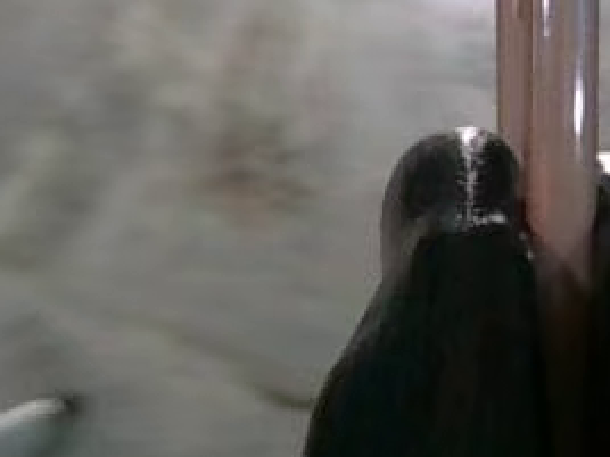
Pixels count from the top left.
Question: The surface at column 285, row 139 vs the surface at column 39, row 339, which is nearer the lens?
Answer: The surface at column 39, row 339.

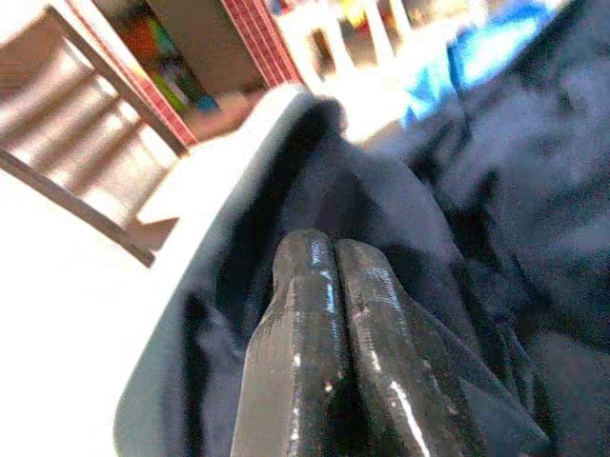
Question: The surface at column 458, row 265 vs the surface at column 66, row 213, which is nearer the lens?
Answer: The surface at column 458, row 265.

